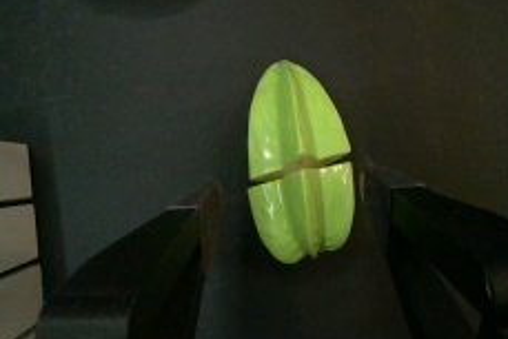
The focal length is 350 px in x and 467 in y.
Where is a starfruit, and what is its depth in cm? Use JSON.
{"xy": [302, 204], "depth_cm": 15.6}
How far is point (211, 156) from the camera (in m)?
0.189
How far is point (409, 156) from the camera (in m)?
0.203
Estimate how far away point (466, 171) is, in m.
0.207
